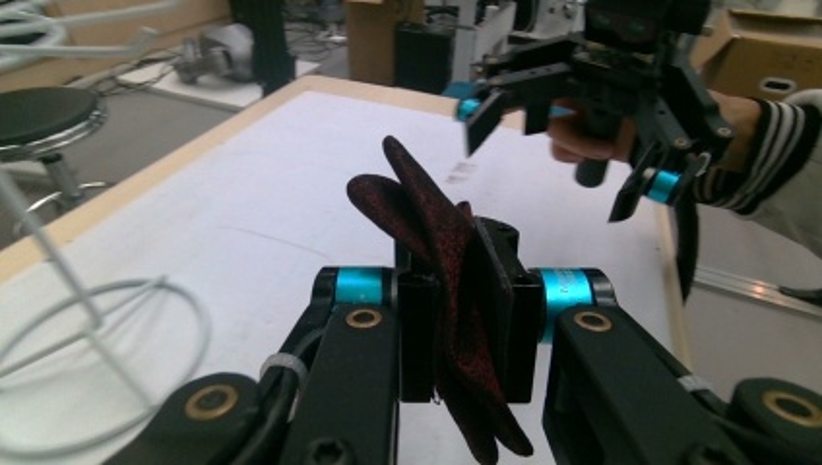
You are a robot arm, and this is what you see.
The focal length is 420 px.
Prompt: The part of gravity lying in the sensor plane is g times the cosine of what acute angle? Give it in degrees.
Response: 40 degrees

